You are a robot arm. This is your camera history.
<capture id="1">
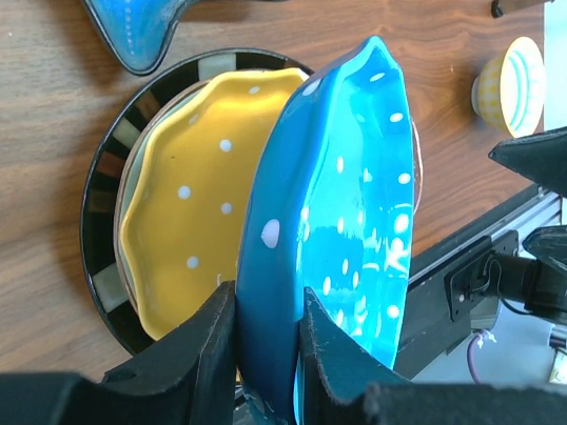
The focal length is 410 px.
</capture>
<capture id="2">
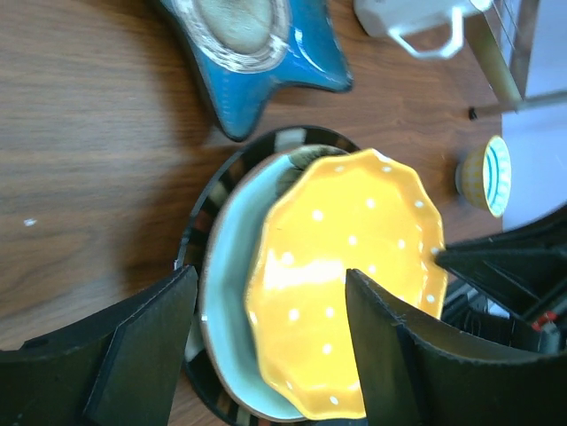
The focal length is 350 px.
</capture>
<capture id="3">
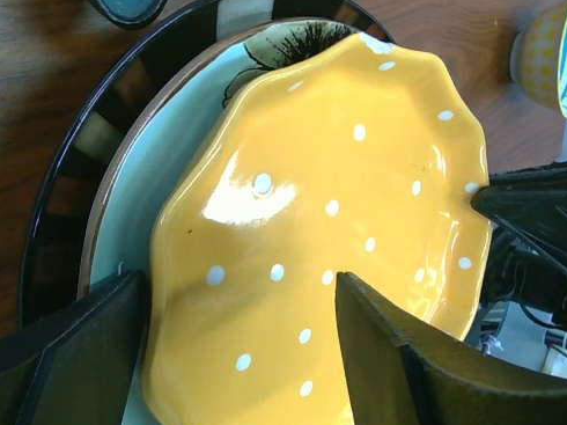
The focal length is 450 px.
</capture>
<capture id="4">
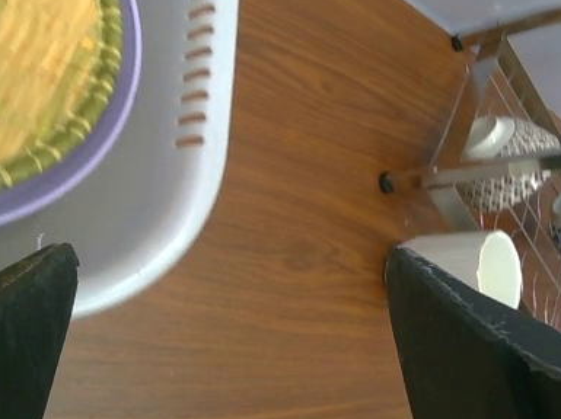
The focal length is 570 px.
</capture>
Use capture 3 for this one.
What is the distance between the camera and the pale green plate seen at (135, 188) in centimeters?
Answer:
13.2
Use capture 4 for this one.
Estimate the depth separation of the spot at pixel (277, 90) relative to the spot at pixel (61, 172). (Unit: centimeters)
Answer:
26.7
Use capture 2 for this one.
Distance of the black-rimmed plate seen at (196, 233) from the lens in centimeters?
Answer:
19.7
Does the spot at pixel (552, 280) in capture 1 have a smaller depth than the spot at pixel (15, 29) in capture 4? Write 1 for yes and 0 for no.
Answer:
0
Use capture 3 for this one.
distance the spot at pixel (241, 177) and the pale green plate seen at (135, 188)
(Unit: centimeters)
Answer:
3.6
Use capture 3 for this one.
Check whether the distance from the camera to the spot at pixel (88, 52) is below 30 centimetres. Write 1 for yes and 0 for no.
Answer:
1
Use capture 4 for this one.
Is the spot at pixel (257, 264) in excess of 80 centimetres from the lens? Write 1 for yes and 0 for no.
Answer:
0
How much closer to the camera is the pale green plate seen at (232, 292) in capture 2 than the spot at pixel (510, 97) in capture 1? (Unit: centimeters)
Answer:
31.3
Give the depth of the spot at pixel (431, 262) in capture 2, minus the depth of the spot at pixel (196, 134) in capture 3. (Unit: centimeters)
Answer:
16.0
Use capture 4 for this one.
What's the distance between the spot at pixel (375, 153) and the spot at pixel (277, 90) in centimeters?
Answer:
14.8
